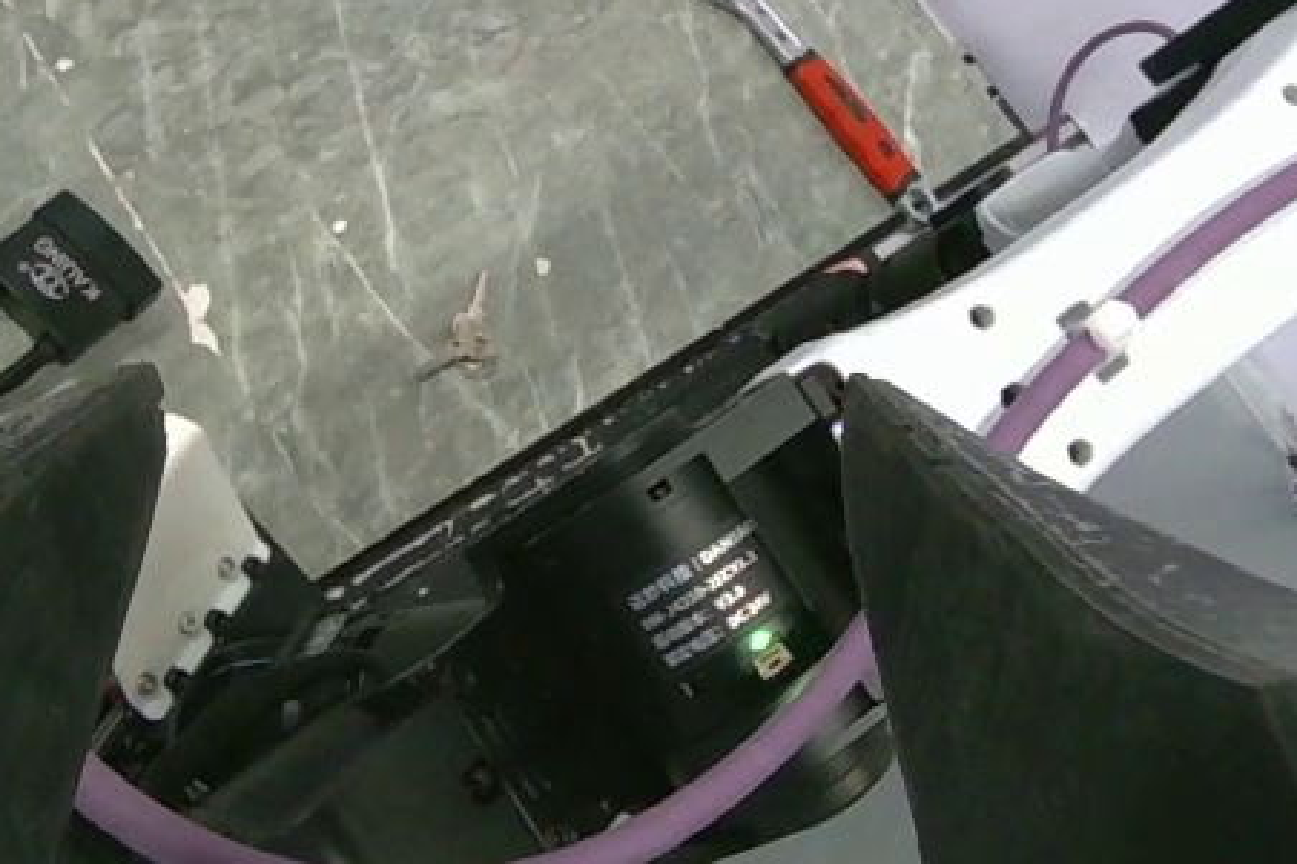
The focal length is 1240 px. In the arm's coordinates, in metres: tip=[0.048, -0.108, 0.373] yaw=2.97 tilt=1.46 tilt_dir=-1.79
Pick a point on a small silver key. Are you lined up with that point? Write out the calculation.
Small silver key: pixel (457, 334)
Where the gripper would land if it went straight down: (44, 800)
Gap right in the picture ≈ 0.139 m
Gap up in the picture ≈ 0.216 m
Picture right, in the arm's axes = (cos(yaw), sin(yaw)) = (cos(2.97), sin(2.97)) = (-0.985, 0.171)
Picture up, in the arm's axes = (-sin(yaw), cos(yaw)) = (-0.171, -0.985)
Move = gap right × picture right + gap up × picture up = 0.139 × (-0.985, 0.171) + 0.216 × (-0.171, -0.985) = (-0.174, -0.189) m
Target = tip + move = (0.048, -0.108) + (-0.174, -0.189) = (-0.126, -0.297) m
Length of the move = √((-0.174)² + (-0.189)²) = 0.257 m
Lined up (within 0.02 m)? 0.257 ≥ 0.02, so no
